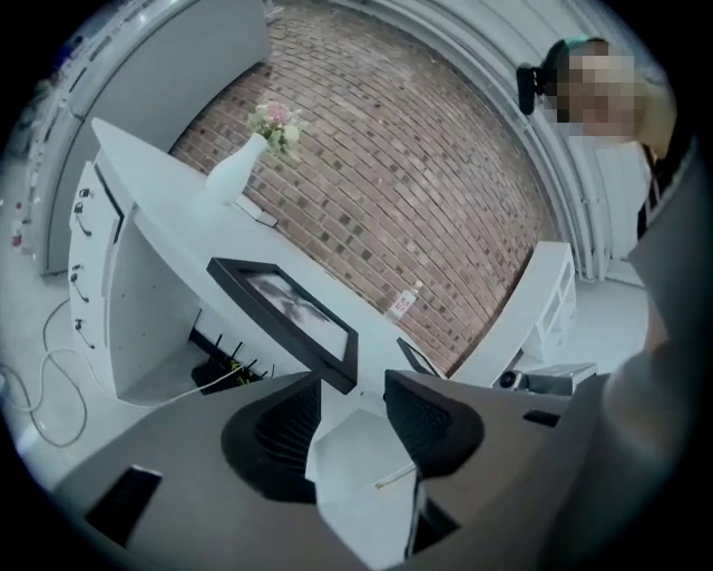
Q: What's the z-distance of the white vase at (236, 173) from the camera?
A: About 0.333 m.
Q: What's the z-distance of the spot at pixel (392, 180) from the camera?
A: About 0.719 m.
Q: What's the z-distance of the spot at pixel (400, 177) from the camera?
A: About 0.722 m.
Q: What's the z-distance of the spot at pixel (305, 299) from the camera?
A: About 0.209 m.
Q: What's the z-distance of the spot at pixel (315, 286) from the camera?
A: About 0.369 m.
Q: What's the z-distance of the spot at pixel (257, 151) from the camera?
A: About 0.340 m.
